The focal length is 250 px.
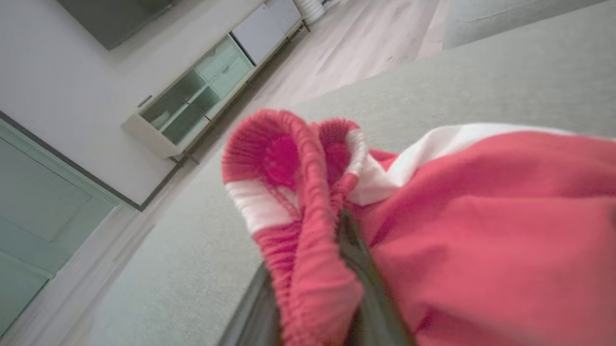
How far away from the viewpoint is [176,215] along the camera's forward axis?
0.41 metres

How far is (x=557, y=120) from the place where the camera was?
0.442 feet

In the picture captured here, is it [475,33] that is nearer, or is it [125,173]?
[475,33]

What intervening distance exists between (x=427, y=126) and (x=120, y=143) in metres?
2.22

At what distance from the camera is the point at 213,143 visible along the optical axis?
2.07 metres

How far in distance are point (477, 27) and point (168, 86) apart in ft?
6.36

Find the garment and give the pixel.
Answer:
[500, 221]

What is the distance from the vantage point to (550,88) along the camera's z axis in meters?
0.15

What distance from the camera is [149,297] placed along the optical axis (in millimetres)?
294

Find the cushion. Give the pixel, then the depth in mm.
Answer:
(500, 76), 189 mm

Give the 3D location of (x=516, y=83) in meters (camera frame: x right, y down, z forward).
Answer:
(0.145, -0.062, 0.173)

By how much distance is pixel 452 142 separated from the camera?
0.11 metres

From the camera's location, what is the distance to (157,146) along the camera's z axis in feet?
6.34

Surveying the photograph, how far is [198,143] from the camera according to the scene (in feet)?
6.92

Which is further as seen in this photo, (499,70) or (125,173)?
(125,173)

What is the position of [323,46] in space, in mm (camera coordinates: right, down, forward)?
(131, -1021, 2128)

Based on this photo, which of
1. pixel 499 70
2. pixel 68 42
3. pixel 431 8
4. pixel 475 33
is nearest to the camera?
pixel 499 70

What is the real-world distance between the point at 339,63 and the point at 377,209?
65.73 inches

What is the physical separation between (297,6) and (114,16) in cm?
164.8
